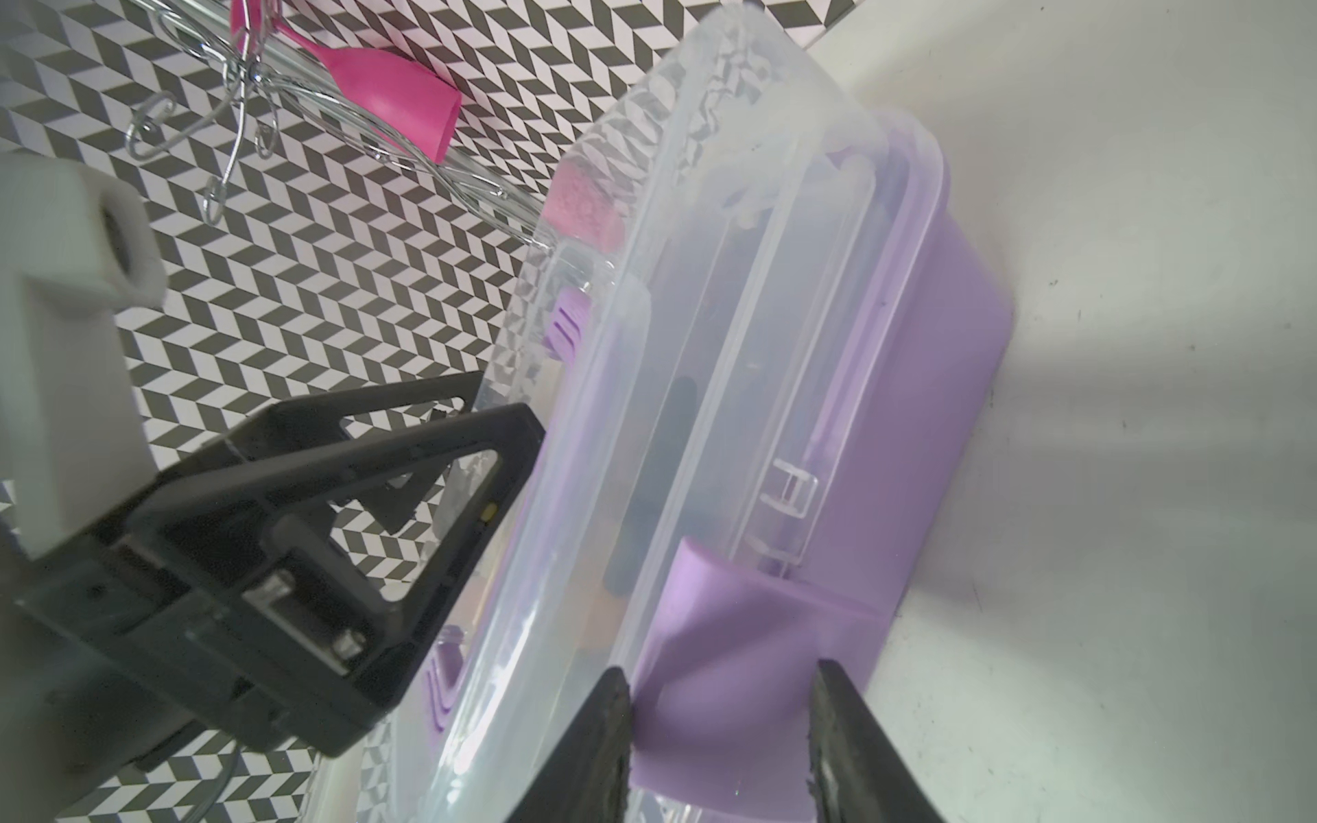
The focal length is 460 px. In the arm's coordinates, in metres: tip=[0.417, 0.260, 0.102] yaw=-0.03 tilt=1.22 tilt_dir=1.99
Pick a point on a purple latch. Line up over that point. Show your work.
Purple latch: pixel (726, 627)
Spot straight below the gripper: (694, 686)
Gap right in the image ≈ 0.014 m
Gap up in the image ≈ 0.008 m
Image right, in the arm's axes = (cos(yaw), sin(yaw)) = (cos(-0.03), sin(-0.03)) = (1.000, -0.030)
Image up, in the arm's axes = (-sin(yaw), cos(yaw)) = (0.030, 1.000)
Move = gap right × image right + gap up × image up = 0.014 × (1.000, -0.030) + 0.008 × (0.030, 1.000) = (0.014, 0.008) m
New position = tip + move = (0.417, 0.260) + (0.014, 0.008) = (0.431, 0.268) m
Distance to move = √(0.014² + 0.008²) = 0.016 m
Lined up before moving (within 0.02 m)? 0.016 < 0.02, so yes
